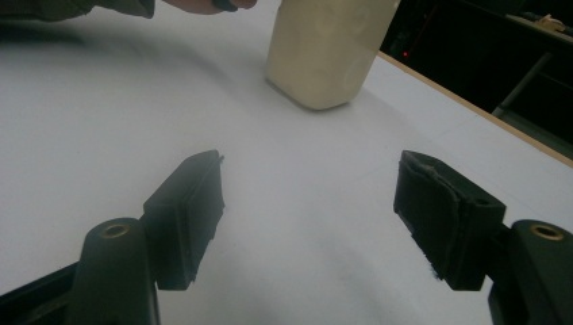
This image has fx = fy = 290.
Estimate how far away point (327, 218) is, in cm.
18.1
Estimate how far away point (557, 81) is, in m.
1.238
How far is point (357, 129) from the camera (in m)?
0.274
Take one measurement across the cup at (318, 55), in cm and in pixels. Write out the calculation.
Actual size ≈ 9.9 cm
Endpoints: (268, 55), (376, 55)
Size in the image = 376 - 268 = 108 px
